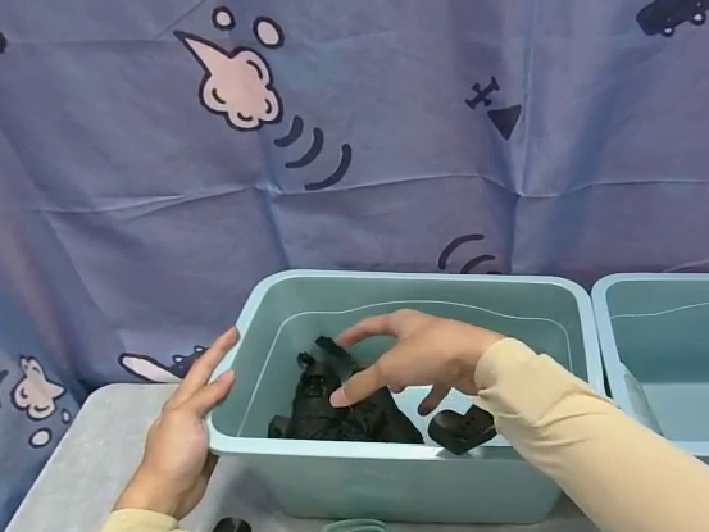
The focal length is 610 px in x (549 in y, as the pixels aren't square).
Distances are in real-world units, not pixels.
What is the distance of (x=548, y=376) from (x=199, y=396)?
280mm

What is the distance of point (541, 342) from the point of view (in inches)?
23.74

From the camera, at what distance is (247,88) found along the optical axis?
0.570 meters

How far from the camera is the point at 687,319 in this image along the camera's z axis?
65.3cm

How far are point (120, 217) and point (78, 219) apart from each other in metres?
0.041

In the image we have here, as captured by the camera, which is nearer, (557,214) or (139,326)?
(557,214)

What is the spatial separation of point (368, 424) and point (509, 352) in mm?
248

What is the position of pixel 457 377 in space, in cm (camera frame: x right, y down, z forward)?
(6.8, 8.3, 40.3)

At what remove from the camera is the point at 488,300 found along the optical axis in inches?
23.95

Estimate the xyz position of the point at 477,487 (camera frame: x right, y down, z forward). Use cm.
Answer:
(11.2, 22.9, 54.5)

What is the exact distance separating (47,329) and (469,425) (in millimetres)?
544

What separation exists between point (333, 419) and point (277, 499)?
10.1cm

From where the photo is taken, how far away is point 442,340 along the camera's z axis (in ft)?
1.316

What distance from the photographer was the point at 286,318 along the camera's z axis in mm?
647

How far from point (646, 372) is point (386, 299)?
35.3cm

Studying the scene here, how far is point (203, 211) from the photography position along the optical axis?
2.159 feet

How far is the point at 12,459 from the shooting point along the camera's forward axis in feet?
2.229

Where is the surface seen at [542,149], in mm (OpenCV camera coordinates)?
(161, -111, 520)

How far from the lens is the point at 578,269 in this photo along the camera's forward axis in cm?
62.0
